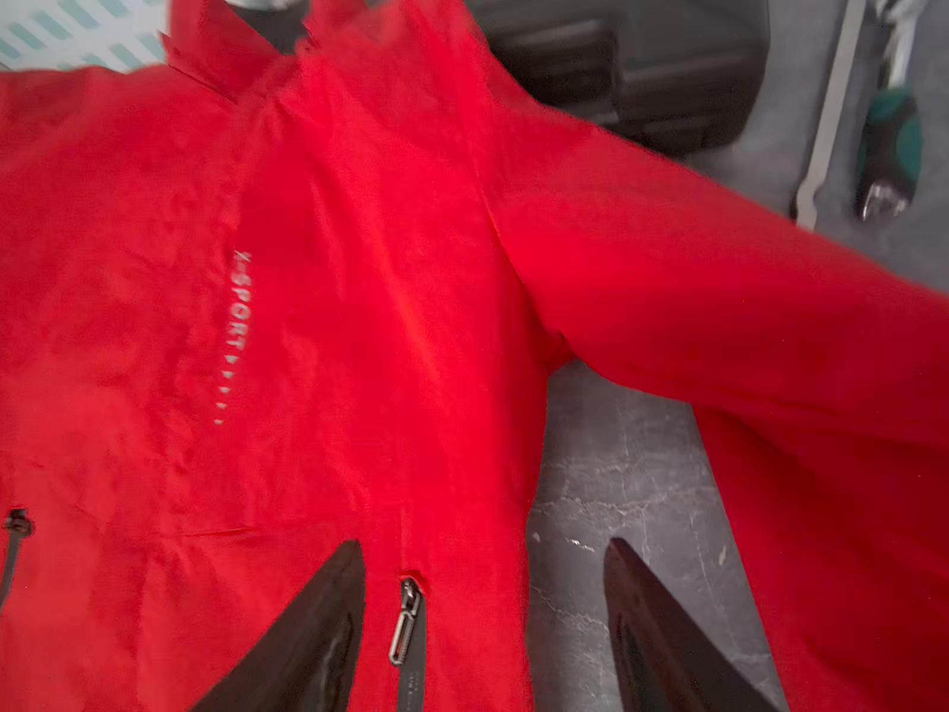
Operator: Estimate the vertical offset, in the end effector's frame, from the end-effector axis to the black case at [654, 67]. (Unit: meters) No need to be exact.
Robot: up 0.12 m
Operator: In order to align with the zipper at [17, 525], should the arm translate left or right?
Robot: left
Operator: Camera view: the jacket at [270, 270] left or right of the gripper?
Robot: left
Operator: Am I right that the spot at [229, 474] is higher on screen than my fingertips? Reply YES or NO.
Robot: YES
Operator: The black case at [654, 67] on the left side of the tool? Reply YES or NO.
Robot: NO
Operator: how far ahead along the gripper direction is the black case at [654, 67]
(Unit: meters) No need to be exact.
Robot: 0.18 m
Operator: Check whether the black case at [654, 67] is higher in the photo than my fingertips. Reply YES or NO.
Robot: YES
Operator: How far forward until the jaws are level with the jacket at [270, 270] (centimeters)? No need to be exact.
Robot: 18 cm
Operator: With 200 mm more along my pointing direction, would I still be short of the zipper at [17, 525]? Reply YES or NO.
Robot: NO
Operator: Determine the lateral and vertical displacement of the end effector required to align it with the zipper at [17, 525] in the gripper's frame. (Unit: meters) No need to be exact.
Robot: left 0.33 m / down 0.14 m
